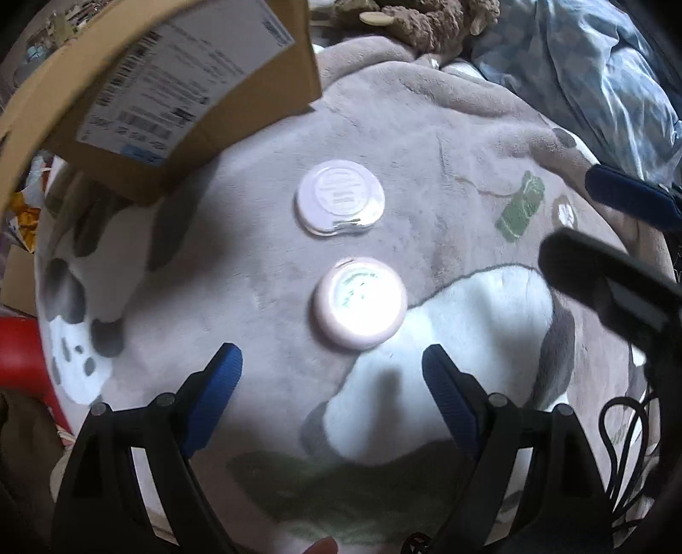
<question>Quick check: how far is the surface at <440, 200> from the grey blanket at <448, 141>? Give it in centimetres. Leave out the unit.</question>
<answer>6.6</answer>
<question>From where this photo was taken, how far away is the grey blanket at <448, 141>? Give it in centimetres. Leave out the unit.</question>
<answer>19.5</answer>
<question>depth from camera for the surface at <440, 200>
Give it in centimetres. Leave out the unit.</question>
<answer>18.2</answer>
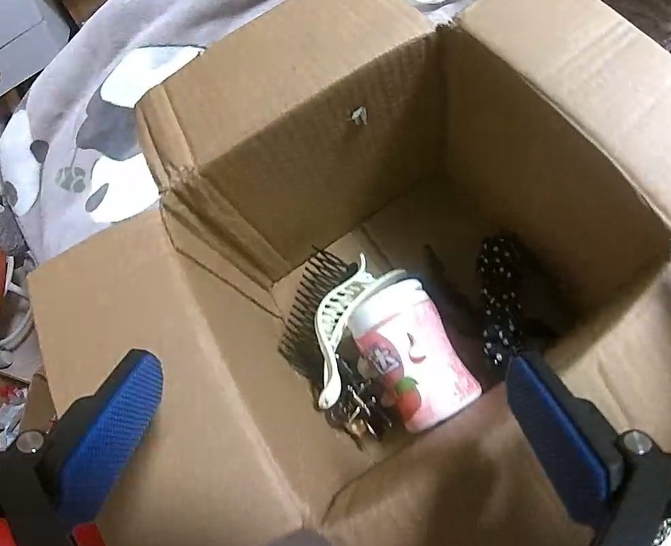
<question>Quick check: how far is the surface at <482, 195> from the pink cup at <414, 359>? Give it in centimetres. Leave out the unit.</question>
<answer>12.3</answer>
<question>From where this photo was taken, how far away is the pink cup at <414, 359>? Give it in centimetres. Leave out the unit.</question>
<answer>23.4</answer>
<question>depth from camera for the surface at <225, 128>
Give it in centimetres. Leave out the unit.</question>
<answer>19.5</answer>
